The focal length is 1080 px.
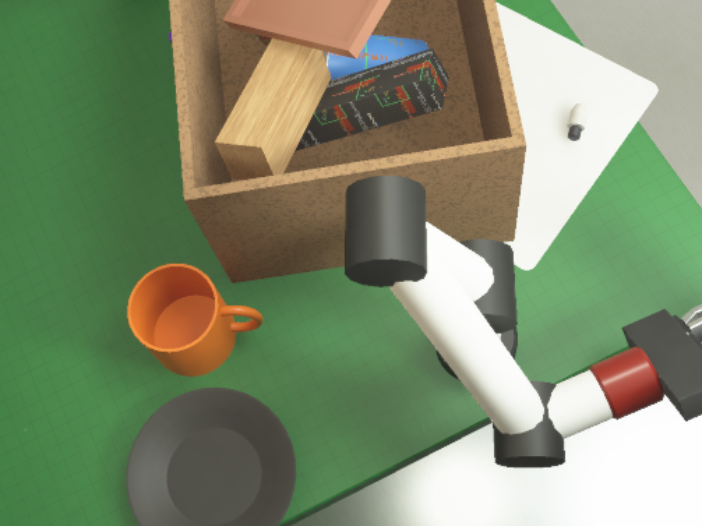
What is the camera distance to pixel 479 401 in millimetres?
934

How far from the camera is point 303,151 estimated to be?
1.193 meters

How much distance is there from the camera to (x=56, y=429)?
3.642ft

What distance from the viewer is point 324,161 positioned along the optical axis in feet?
3.893

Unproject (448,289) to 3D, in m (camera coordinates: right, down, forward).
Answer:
(0.075, 0.020, 0.843)

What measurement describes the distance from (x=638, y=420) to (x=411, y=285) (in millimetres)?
1277

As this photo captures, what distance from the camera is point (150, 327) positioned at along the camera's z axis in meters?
1.117

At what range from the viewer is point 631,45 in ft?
7.384

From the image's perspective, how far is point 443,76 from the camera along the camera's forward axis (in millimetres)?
1037

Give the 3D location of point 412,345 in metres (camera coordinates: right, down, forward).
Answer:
(0.062, 0.084, 1.108)

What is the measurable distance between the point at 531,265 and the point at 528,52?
253 mm

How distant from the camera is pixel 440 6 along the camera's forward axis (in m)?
1.242

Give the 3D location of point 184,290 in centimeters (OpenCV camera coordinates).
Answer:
(-17.5, 3.0, 112.9)

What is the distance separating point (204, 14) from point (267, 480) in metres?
0.505

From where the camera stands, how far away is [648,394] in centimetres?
95.8
